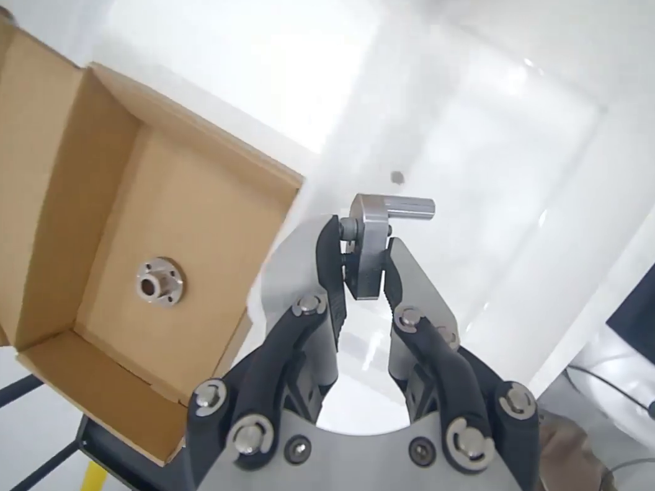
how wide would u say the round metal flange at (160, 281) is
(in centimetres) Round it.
~5 cm
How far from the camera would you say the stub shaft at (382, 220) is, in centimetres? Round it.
~13 cm
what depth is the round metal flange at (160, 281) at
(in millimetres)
~311 mm
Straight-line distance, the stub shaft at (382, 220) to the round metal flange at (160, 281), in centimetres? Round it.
~29 cm
